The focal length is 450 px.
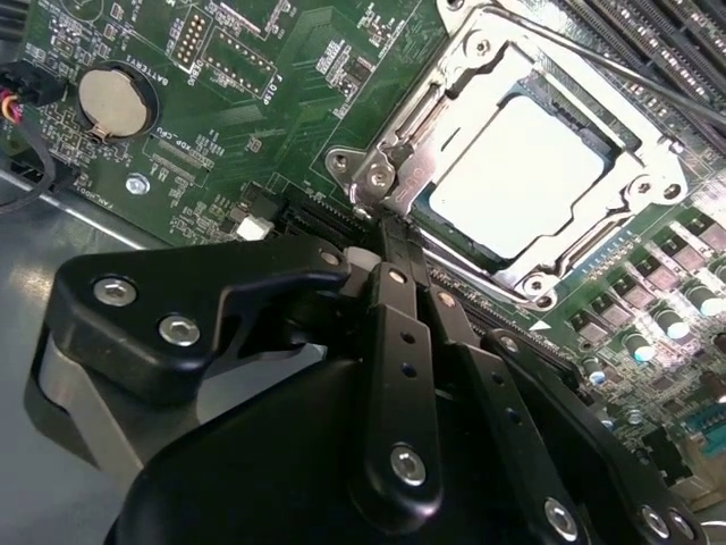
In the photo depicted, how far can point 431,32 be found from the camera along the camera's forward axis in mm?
125

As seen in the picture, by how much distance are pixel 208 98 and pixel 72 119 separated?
46 millimetres

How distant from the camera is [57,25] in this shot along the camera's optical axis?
0.127m

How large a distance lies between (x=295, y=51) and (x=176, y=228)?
0.075 meters

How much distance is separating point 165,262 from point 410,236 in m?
0.086

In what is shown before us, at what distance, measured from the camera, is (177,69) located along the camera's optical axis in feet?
0.435

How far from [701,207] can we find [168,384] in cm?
16.9

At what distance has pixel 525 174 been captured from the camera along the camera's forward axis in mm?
137

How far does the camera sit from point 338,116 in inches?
5.44

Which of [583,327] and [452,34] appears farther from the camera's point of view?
[583,327]

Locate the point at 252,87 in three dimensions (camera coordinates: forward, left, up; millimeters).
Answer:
(135, 33, 55)

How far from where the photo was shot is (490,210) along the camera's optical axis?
5.69 inches

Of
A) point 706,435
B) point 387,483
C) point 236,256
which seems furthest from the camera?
point 706,435

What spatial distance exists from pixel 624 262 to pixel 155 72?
0.169 metres

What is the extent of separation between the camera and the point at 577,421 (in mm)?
97

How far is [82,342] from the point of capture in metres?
0.067

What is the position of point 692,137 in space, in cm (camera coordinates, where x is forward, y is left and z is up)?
(13.7, -10.2, 4.1)

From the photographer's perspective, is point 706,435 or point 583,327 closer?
point 583,327

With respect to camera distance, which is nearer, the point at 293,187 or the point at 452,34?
the point at 452,34

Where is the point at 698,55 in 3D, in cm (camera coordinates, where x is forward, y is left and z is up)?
(12.4, -9.4, 6.0)

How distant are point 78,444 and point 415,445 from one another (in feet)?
0.189

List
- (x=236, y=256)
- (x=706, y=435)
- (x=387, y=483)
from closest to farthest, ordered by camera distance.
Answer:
(x=387, y=483), (x=236, y=256), (x=706, y=435)

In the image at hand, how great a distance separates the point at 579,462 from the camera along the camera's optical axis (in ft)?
0.299
